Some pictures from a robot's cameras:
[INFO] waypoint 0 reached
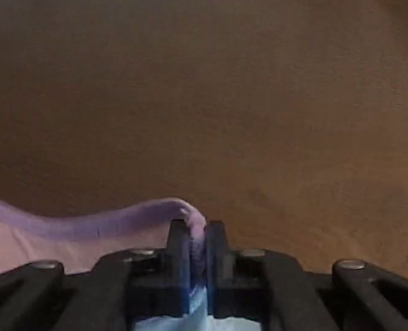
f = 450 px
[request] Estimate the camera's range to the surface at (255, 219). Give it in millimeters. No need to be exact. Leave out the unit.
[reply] 180
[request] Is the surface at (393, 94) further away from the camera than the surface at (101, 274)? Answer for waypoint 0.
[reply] Yep.
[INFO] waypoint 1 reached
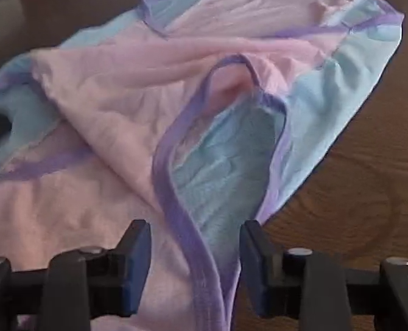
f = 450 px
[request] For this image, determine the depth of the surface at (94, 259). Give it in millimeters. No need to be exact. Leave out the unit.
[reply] 94
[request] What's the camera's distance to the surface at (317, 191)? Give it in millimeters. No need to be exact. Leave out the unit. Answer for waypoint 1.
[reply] 221
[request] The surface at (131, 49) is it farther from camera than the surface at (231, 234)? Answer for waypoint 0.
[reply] Yep.
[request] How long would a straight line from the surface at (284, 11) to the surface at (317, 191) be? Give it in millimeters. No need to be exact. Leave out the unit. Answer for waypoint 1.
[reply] 253
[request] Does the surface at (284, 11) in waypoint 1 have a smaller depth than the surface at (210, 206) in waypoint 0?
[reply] Nope.
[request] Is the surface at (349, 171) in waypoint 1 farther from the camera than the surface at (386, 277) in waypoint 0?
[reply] Yep.
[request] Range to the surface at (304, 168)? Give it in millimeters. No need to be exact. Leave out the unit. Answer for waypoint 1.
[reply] 232
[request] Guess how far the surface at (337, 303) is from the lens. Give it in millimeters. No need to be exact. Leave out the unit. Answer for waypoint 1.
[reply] 76
